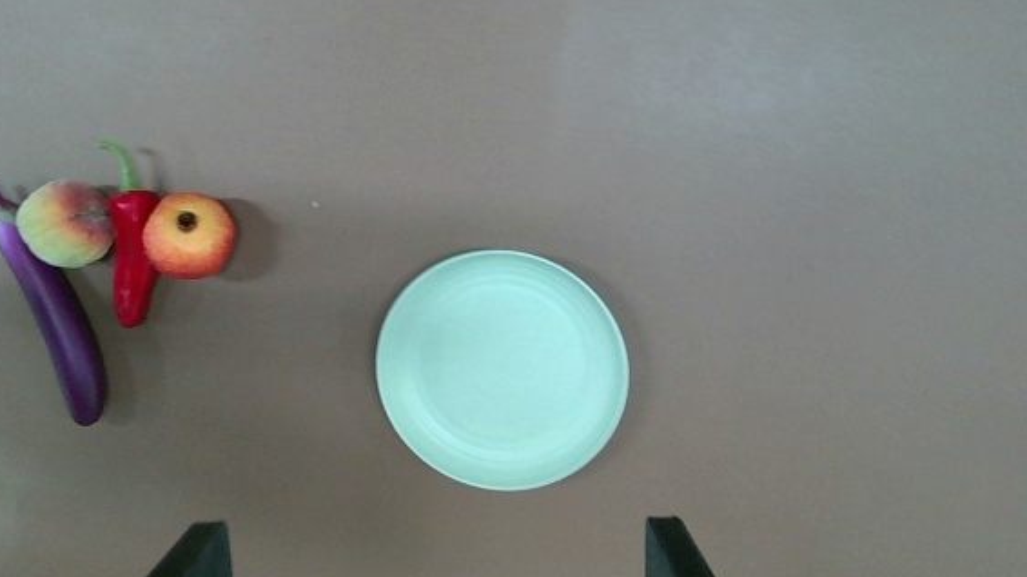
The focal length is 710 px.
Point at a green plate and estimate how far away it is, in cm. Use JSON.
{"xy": [503, 367], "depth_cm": 64.4}
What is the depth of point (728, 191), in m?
0.595
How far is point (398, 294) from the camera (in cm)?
65.2
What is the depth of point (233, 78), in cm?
63.4
